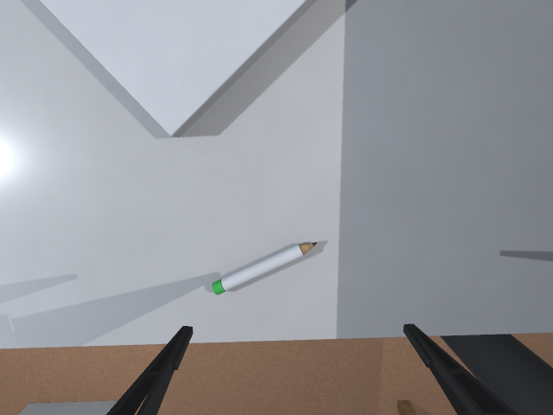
Q: what's the real distance the marker seen at 261,267 to the point at 446,314
A: Around 19.9 centimeters
Q: Work out how far the point at 382,186 is from the camera's viewpoint.
A: Around 25.4 centimeters
Q: If I drew a straight line from the point at 524,85 to the point at 276,256, how long would it be?
A: Around 26.1 centimeters
Q: What is the distance between the camera and the marker seen at 261,267?
A: Around 25.7 centimeters
Q: Depth of the point at 446,314 from the viewer?
A: Around 28.4 centimeters
Q: camera to the point at 270,79 distance pls
A: Around 23.3 centimeters
Q: The point at 253,405 is how far from the camera?
A: Around 132.9 centimeters
